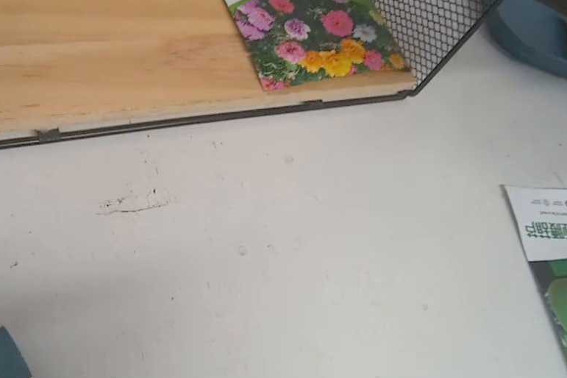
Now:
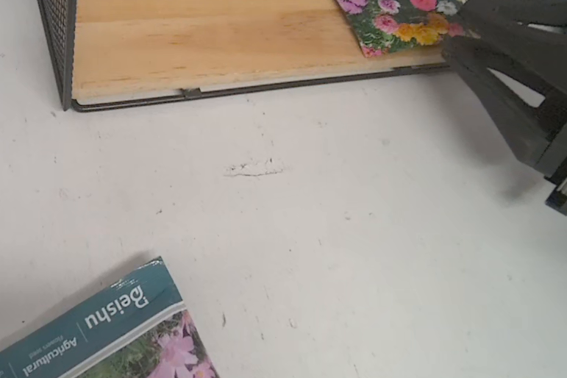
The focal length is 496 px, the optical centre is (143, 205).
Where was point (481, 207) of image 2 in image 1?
[394, 226]
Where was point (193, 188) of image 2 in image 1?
[58, 231]
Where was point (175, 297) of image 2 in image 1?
[22, 374]
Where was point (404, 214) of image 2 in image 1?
[307, 242]
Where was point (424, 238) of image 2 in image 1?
[329, 269]
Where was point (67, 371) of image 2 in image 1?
out of view
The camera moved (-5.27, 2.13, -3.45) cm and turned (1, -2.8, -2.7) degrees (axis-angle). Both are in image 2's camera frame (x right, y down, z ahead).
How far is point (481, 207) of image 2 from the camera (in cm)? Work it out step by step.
Same point in image 1: (394, 226)
Lens distortion: small
With the camera's turn undone = (394, 226) rotated by (-1, 2.8, 2.7) degrees = (424, 248)
Shift in x = 424 - 481 = -57 px
Pixels from centre = 424 - 143 = 281 px
Depth = (focal length * move right - pixels from centre * move ahead) / shift = (496 * (-5.27) - 281 * (-3.45)) / (-57) = (-2613.92 - (-969.45)) / (-57) = -1644.47 / (-57) = 28.9 cm
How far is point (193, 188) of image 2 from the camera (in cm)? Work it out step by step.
Same point in image 1: (58, 231)
Lens distortion: small
With the camera's turn undone = (58, 231) rotated by (-1, 2.8, 2.7) degrees = (81, 236)
Shift in x = 81 - 193 = -112 px
Pixels from centre = 81 - 143 = -62 px
Depth = (focal length * move right - pixels from centre * move ahead) / shift = (496 * (-5.27) - (-62) * (-3.45)) / (-112) = (-2613.92 - 213.9) / (-112) = -2827.82 / (-112) = 25.2 cm
